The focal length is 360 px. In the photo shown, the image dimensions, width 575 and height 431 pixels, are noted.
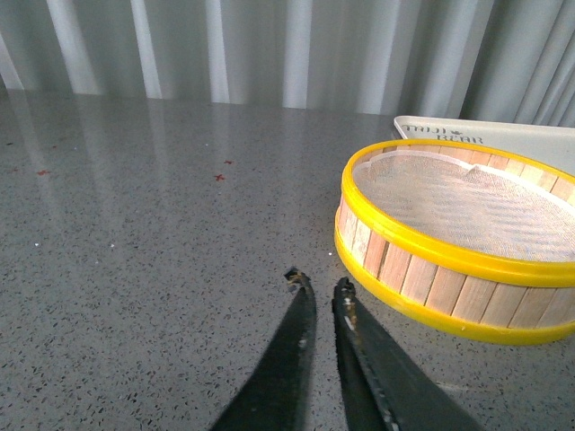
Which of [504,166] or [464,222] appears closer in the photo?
[464,222]

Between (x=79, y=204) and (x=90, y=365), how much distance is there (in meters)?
0.214

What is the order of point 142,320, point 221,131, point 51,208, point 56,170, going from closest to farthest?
point 142,320, point 51,208, point 56,170, point 221,131

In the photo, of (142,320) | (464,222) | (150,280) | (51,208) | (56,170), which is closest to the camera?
(142,320)

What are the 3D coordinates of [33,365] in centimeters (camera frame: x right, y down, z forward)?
(-15.1, 8.6, 21.1)

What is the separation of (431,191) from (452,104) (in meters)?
0.414

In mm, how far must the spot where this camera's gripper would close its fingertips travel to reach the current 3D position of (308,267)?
200

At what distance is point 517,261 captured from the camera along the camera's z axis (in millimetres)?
211

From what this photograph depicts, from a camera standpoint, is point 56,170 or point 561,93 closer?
point 56,170

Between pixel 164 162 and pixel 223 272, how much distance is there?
0.243m

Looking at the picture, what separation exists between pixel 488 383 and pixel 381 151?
0.762ft

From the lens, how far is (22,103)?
683mm

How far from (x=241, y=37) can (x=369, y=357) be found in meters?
0.703

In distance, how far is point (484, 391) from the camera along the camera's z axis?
0.212 metres

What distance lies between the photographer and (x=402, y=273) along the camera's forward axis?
248 millimetres

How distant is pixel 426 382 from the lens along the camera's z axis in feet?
0.210

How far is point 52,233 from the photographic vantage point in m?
0.325

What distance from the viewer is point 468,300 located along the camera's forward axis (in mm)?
231

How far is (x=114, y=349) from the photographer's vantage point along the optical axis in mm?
222

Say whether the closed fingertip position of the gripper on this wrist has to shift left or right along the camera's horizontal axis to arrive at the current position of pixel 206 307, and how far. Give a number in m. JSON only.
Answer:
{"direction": "left", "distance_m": 0.066}

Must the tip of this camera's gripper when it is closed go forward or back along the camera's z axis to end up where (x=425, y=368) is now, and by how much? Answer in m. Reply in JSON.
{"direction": "forward", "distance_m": 0.121}

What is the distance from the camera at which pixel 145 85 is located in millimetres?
732

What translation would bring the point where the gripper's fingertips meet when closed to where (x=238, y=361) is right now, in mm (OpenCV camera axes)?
(-38, 65, 118)

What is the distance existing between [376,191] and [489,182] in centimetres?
13.1

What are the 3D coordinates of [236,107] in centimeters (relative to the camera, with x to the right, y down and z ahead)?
(-10.2, -23.2, 72.9)

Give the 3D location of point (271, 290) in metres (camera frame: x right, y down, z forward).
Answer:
(-0.011, 0.053, 0.274)
